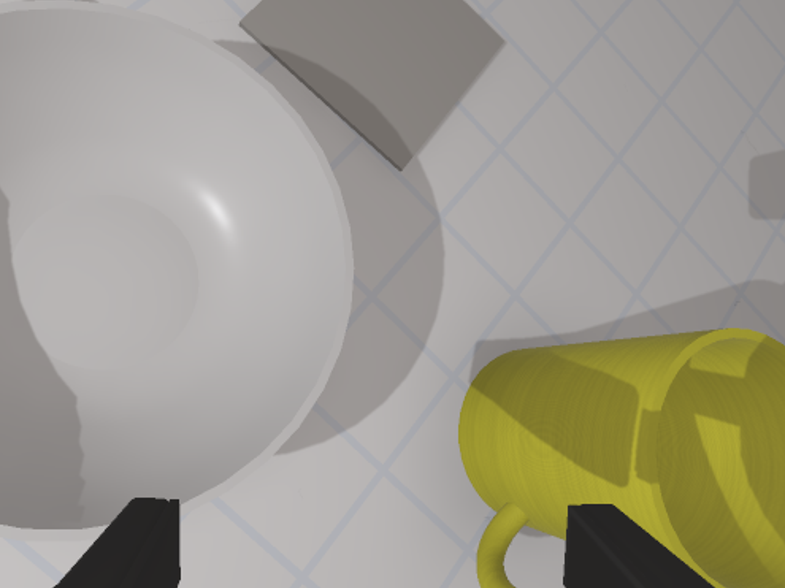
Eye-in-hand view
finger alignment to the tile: 15 millimeters right, then 146 millimeters up
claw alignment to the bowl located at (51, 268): 106 millimeters left, then 42 millimeters up
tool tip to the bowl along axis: 106 millimeters
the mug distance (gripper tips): 176 millimeters
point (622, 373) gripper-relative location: 83 millimeters right, then 12 millimeters up, then 73 millimeters forward
